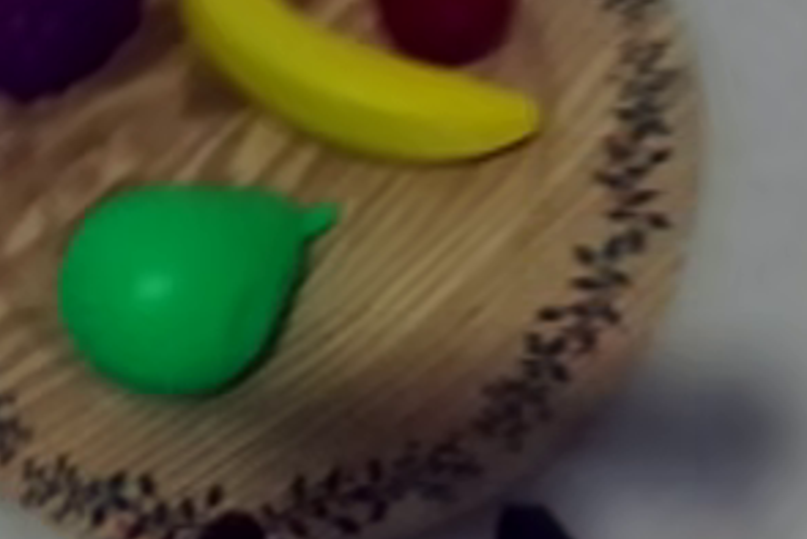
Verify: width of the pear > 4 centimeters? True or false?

true

